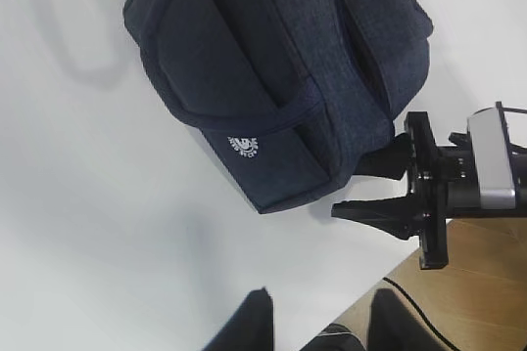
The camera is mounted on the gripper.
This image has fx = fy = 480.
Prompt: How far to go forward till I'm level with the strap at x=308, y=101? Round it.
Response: Estimated 19 centimetres.

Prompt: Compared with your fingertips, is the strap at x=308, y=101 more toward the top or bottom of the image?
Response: The strap at x=308, y=101 is closer to the top edge than the fingertips.

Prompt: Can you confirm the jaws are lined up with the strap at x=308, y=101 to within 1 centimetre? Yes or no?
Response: No

